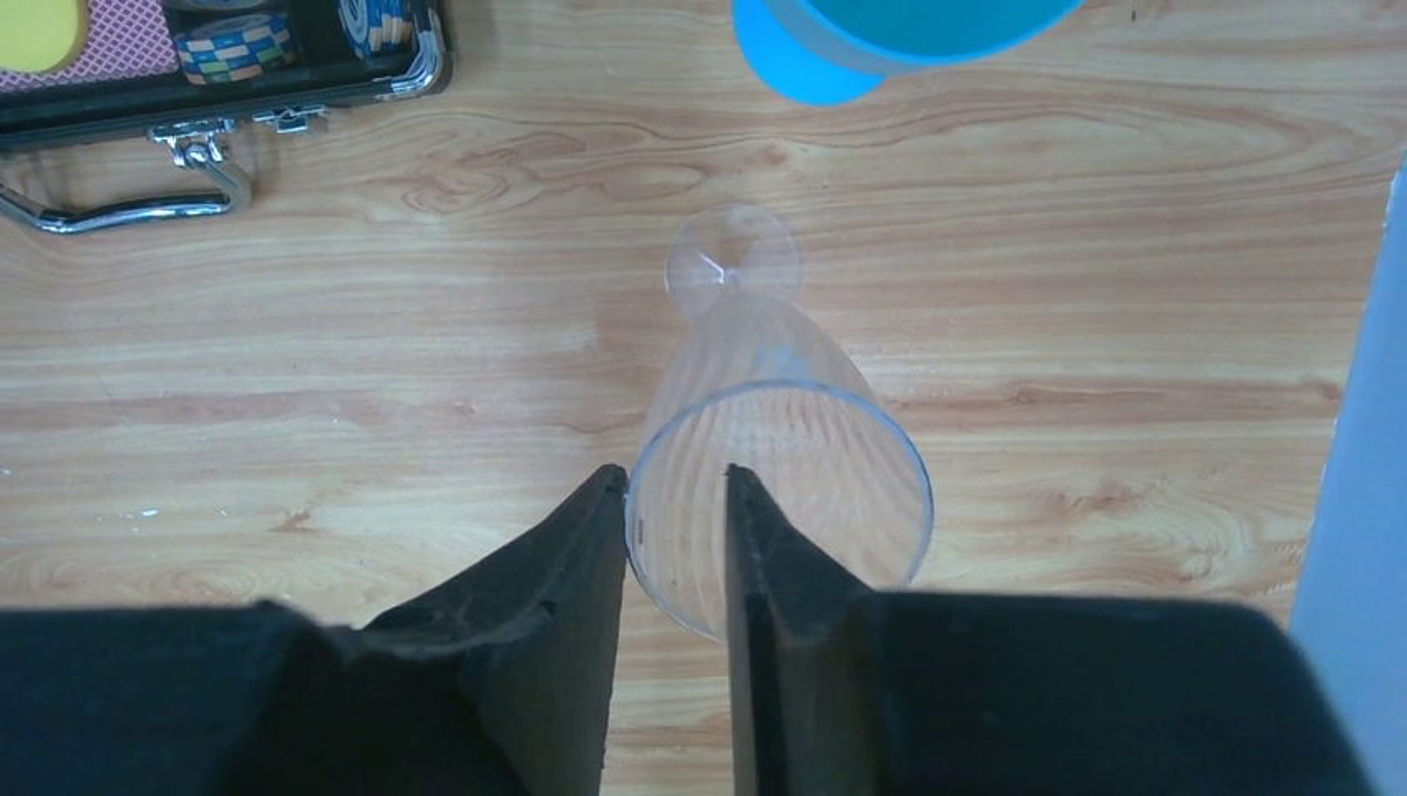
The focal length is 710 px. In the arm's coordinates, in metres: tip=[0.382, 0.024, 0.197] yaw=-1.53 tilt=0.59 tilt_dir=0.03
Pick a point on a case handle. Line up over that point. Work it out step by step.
Case handle: pixel (193, 136)
Where the gripper would land: (685, 322)
Gap right in the image ≈ -0.188 m
Gap up in the image ≈ 0.081 m
Image right, in the arm's axes = (cos(yaw), sin(yaw)) = (cos(-1.53), sin(-1.53)) = (0.041, -0.999)
Image up, in the arm's axes = (-sin(yaw), cos(yaw)) = (0.999, 0.041)
Move = gap right × image right + gap up × image up = -0.188 × (0.041, -0.999) + 0.081 × (0.999, 0.041) = (0.073, 0.191) m
Target = tip + move = (0.382, 0.024) + (0.073, 0.191) = (0.455, 0.215) m
Distance to move = √(0.073² + 0.191²) = 0.204 m
Lined up already (within 0.02 m)? 0.204 ≥ 0.02, so no
